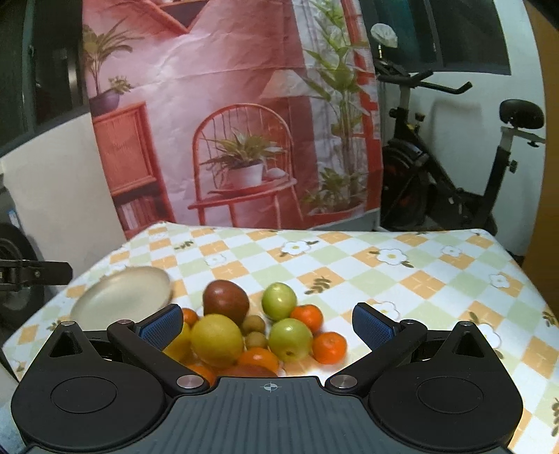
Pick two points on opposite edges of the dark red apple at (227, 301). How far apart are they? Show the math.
Actual size ≈ 6.0 cm
Opposite edges: (203, 293), (249, 309)
Size in the image = √((249 - 203)² + (309 - 293)²) = 49 px
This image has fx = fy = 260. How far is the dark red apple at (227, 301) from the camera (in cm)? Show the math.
Distance = focal length × actual size / size in the image = 260 × 6.0 / 49 = 31.8 cm
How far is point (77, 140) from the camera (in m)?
0.921
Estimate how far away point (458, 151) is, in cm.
106.4
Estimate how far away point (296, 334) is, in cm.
25.5
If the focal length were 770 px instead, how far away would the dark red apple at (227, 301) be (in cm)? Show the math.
Distance = focal length × actual size / size in the image = 770 × 6.0 / 49 = 94.3 cm
